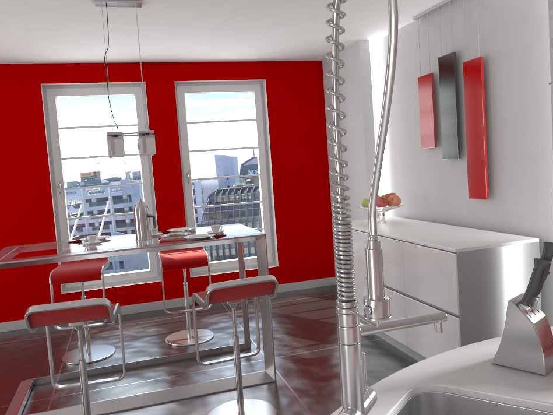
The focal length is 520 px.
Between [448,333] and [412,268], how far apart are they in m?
0.51

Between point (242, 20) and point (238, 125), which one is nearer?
point (242, 20)

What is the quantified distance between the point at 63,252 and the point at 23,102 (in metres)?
2.55

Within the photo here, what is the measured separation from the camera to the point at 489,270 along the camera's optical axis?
123 inches

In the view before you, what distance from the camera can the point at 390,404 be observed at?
119 cm

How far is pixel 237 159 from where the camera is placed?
5.81m

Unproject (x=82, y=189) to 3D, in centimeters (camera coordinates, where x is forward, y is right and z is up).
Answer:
(535, -201, 18)

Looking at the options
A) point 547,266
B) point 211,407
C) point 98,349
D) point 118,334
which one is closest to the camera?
point 547,266

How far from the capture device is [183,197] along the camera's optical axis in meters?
5.53

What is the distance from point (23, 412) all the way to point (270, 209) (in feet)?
10.9

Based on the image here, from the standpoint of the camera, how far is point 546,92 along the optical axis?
3148 mm

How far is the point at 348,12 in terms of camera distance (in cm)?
405

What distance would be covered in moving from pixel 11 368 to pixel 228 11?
322cm

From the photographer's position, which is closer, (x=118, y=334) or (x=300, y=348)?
(x=300, y=348)

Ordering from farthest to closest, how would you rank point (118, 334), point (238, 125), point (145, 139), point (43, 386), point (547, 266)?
point (238, 125)
point (118, 334)
point (43, 386)
point (145, 139)
point (547, 266)

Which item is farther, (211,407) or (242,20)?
(242,20)

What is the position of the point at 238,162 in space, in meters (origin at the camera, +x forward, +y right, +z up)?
(5.81, -0.43, 0.50)

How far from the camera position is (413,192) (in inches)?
185

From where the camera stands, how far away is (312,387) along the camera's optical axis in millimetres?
3356

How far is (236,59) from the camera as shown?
216 inches

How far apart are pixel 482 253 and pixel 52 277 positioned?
311 cm

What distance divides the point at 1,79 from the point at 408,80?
12.6ft

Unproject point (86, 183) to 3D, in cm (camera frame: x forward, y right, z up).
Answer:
(536, -197, 25)
